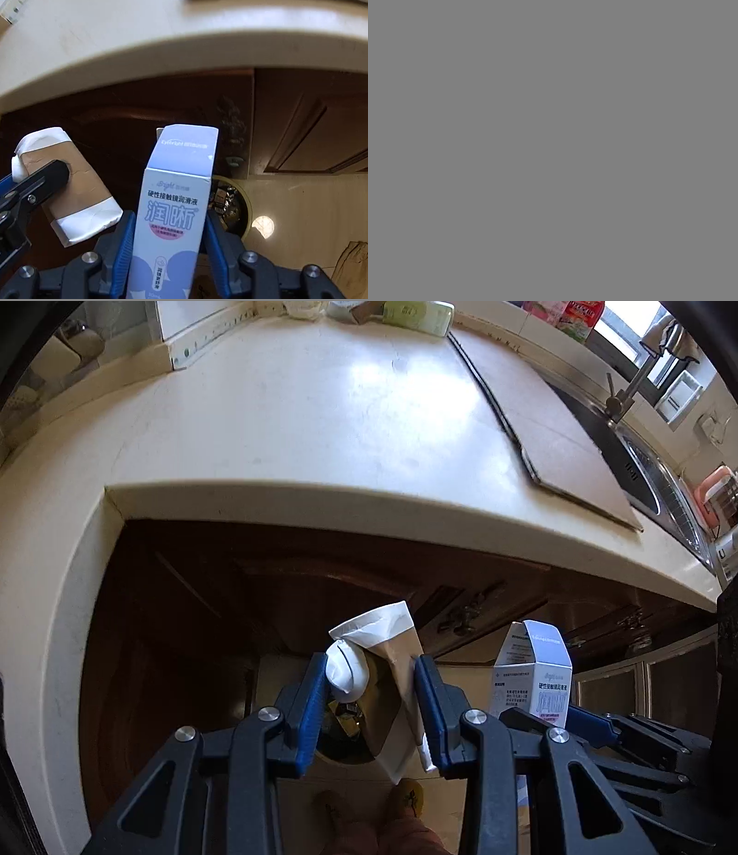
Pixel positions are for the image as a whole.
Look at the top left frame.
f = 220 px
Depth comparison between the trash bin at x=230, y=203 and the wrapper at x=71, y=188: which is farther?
The trash bin
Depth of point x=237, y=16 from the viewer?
12.1 cm
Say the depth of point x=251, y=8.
11.9 cm
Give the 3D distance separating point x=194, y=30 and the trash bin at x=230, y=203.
71.2 cm
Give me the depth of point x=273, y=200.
77.0 cm
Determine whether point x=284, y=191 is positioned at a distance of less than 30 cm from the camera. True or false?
False
